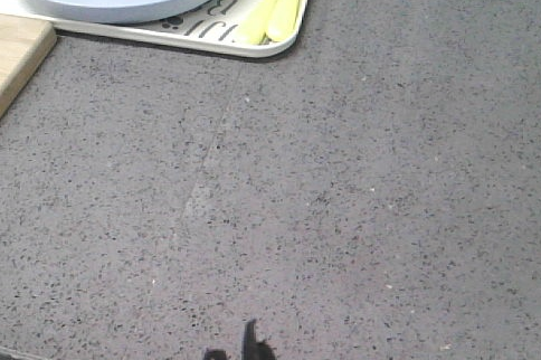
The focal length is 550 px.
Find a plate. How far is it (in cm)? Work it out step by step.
Position in the image: (149, 3)
Edge pixels: (29, 3), (201, 3)
Size in the image = 201 - 29 = 172 px
True size ~ 14.0 cm
Depth = focal length * true size / size in the image = 550 * 14.0 / 172 = 44.8 cm
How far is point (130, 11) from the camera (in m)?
0.432
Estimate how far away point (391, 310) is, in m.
0.307
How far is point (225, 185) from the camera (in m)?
0.361
